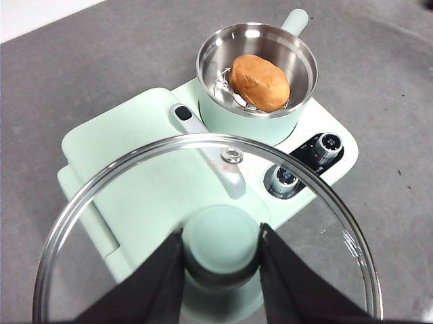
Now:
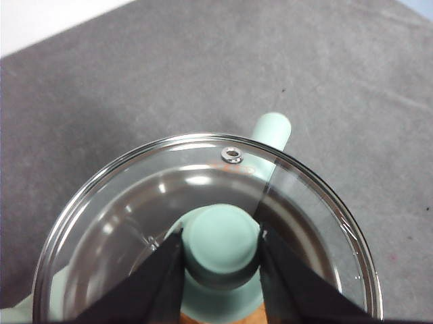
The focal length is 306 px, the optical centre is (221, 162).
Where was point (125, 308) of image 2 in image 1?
on the gripper
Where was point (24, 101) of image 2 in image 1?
[145, 15]
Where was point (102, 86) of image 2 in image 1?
[191, 9]
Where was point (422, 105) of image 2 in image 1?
[415, 34]
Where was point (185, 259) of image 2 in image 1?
on the gripper
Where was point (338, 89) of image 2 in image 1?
[352, 19]
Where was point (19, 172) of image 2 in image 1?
[146, 52]
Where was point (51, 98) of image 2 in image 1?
[161, 15]
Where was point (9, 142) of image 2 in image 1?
[138, 37]
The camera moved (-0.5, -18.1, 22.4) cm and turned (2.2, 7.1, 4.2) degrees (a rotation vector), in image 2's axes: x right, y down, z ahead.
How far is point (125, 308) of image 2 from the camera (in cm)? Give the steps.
Same point in image 1: it moves with the camera, so can't triangulate
Depth by eye ~ 7.2 cm
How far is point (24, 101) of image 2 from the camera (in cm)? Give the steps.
Same point in image 1: (145, 15)
Lens distortion: small
Corrected for the turn = (145, 15) rotated by (-2.2, -7.1, -4.2) degrees = (94, 31)
Parallax in x = 94 - 24 = 70 px
Pixels from centre = 94 - 221 = -127 px
Depth = (focal length * move right - pixels from centre * move ahead) / parallax = (306 * (-0.5) - (-127) * 22.4) / 70 = (-153 - (-2844.8)) / 70 = 2691.8 / 70 = 38.5 cm
